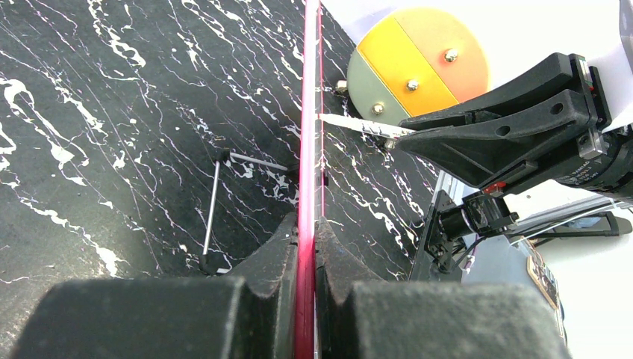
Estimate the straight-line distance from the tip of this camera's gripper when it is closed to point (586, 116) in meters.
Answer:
0.19

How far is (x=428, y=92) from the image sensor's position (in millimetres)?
555

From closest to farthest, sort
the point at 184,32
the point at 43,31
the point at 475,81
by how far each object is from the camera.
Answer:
the point at 43,31, the point at 184,32, the point at 475,81

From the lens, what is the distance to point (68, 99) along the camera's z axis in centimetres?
32.5

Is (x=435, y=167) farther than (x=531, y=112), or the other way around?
(x=435, y=167)

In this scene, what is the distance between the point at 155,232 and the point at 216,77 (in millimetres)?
246

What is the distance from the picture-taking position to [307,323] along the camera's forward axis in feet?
0.33

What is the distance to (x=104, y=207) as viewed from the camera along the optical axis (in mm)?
306

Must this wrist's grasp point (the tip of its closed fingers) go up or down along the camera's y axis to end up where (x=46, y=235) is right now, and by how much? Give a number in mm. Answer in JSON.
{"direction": "down", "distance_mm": 27}

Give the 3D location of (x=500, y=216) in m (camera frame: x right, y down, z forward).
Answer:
(0.338, 0.060, 0.569)

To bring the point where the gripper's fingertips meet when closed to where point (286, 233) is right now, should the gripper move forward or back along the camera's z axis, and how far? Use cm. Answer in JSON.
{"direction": "back", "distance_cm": 3.7}

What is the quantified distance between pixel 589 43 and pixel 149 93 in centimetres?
80.2

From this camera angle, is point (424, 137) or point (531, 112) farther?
point (424, 137)

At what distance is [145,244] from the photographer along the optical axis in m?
0.32

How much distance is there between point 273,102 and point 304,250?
0.43 meters

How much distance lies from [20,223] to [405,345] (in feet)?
1.12

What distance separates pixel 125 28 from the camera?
401 millimetres

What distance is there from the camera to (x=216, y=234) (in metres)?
0.36

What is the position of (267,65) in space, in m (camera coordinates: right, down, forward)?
(-0.073, -0.199, 0.546)

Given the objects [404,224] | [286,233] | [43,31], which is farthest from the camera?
[404,224]

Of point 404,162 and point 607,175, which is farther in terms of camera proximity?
point 404,162

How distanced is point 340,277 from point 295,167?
417 mm

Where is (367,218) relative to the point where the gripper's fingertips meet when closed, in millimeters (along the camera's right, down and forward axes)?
(99, 41, 396)

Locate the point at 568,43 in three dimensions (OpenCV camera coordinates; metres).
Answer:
(0.522, -0.283, 0.644)

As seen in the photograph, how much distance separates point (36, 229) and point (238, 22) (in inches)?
16.95

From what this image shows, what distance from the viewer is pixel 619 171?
0.23 meters

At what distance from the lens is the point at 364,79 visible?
1.929 feet
